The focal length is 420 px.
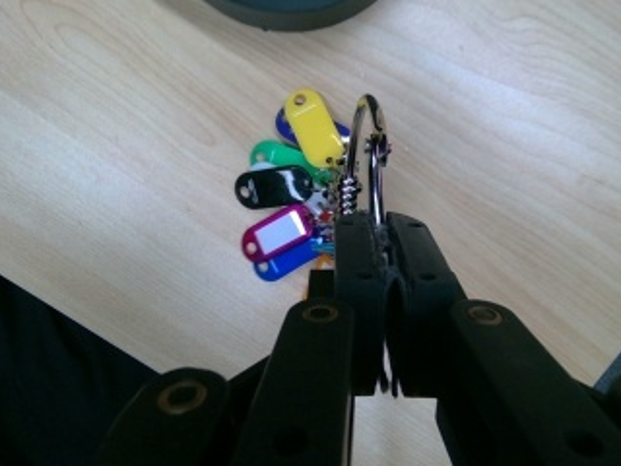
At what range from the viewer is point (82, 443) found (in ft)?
0.978

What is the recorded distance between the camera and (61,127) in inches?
9.65

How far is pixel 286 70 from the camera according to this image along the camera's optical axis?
235 mm

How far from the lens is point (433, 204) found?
0.242 meters

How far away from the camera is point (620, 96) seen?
22.9cm

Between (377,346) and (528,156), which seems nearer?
(377,346)

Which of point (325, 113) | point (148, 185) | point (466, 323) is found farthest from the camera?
point (148, 185)

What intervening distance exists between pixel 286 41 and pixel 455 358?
0.691 ft

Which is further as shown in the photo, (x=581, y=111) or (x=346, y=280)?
(x=581, y=111)

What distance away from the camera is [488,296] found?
0.812 feet

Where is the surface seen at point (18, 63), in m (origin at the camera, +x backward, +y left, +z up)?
(-0.242, 0.159, 0.093)

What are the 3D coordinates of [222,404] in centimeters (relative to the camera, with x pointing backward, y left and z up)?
(-5.6, 1.1, -2.3)

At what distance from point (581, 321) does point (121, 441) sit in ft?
0.900

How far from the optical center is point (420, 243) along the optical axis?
0.095 meters

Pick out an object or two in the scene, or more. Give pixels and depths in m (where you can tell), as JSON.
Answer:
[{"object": "tags", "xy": [278, 235], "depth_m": 0.236}, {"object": "metal ring", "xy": [373, 146]}]

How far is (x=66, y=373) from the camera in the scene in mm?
295

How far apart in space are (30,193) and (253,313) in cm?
14.4

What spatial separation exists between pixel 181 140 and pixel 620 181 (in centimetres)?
25.7
